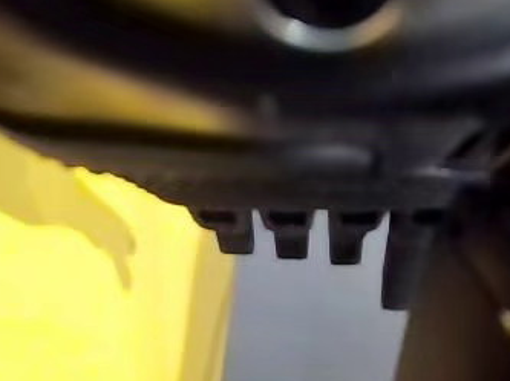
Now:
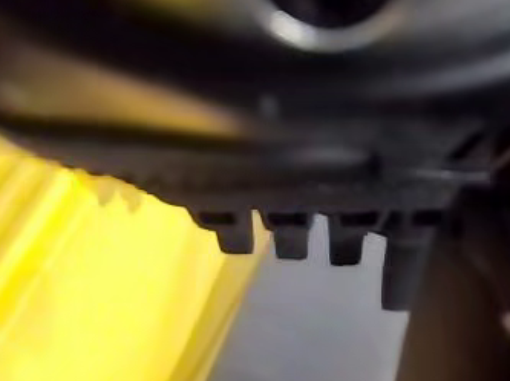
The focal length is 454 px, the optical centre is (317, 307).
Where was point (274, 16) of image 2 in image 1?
moved
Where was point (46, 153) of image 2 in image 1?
on the gripper
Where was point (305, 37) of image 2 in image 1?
moved
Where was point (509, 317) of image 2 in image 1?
on the gripper
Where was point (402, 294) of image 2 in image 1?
on the gripper
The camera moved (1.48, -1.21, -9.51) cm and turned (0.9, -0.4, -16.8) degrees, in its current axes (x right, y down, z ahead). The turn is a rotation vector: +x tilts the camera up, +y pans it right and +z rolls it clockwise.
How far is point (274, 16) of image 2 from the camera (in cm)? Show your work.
Same point in image 1: it moved, so can't triangulate
Estimated depth ≈ 4.0 cm
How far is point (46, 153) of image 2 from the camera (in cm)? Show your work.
Same point in image 1: it moves with the camera, so can't triangulate
Estimated depth ≈ 5.3 cm
